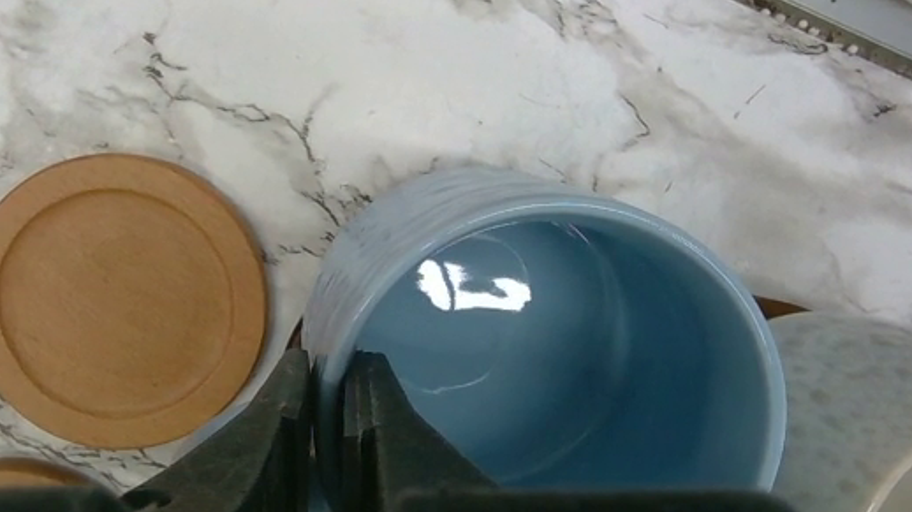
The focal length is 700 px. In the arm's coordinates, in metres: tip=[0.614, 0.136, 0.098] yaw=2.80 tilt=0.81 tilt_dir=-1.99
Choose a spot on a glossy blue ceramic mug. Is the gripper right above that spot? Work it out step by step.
Glossy blue ceramic mug: pixel (571, 340)
Where the gripper would land: (322, 320)
Gap right in the picture: about 0.070 m
Gap up in the picture: about -0.003 m
Picture right, in the arm's axes = (cos(yaw), sin(yaw)) = (cos(2.80), sin(2.80)) = (-0.942, 0.335)
Picture up, in the arm's axes = (-sin(yaw), cos(yaw)) = (-0.335, -0.942)
Move = gap right * picture right + gap up * picture up = 0.070 * (-0.942, 0.335) + (-0.003) * (-0.335, -0.942) = (-0.065, 0.026) m
Goal = tip + move = (0.614, 0.136) + (-0.065, 0.026) = (0.549, 0.162) m
Length of the move = sqrt((-0.065)^2 + 0.026^2) = 0.070 m
Lined up (within 0.02 m)? 0.070 >= 0.02, so no
